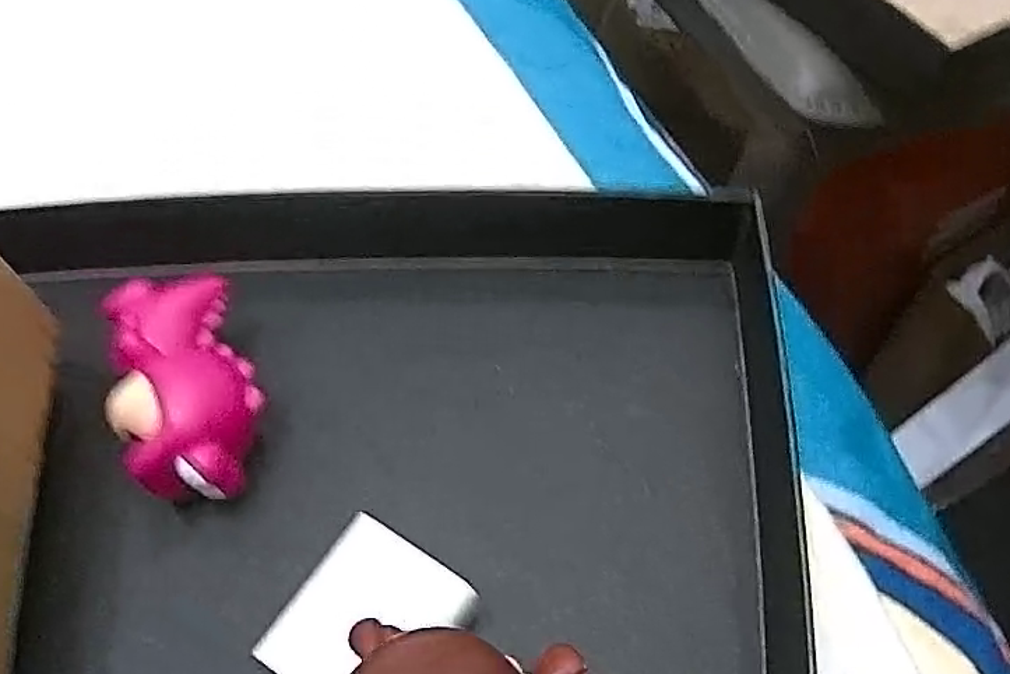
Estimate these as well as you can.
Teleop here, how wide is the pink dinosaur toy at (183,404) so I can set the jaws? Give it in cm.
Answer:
4.0 cm
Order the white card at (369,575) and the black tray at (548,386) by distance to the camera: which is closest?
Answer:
the white card
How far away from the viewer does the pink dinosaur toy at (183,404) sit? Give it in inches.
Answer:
10.4 in
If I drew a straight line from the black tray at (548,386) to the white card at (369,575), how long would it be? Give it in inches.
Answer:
3.1 in
